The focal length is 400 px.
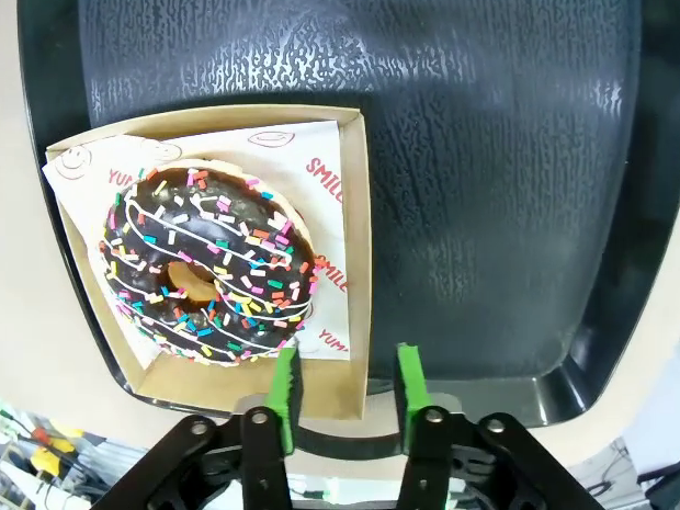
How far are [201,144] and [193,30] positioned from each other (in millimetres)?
50

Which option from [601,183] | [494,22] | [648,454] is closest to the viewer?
[494,22]

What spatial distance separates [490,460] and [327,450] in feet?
0.45

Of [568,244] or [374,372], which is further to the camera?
[374,372]

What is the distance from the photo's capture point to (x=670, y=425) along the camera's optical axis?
0.89m

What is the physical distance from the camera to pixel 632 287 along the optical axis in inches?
6.03

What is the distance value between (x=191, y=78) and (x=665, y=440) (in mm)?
1533

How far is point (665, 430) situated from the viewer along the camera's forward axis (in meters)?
0.91

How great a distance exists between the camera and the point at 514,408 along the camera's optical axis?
0.20 m

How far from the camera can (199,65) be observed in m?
0.14

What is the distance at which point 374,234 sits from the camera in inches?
6.76

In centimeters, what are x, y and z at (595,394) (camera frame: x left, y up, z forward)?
(-14.3, -7.7, 18.2)

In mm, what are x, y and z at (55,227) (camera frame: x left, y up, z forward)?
(137, 14, 157)

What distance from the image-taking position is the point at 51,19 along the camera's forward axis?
0.12 meters

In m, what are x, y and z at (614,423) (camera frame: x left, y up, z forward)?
(-0.214, -0.131, 0.238)

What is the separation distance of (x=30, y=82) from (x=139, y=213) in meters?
0.09

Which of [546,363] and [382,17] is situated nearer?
[382,17]

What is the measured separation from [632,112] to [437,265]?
11.6cm

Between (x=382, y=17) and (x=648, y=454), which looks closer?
(x=382, y=17)

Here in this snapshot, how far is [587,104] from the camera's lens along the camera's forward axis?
0.13 meters

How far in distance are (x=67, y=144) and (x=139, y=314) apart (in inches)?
3.23

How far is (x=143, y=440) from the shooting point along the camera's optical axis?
287mm

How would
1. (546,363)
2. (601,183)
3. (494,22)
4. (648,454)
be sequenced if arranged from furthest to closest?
(648,454) > (546,363) > (601,183) > (494,22)
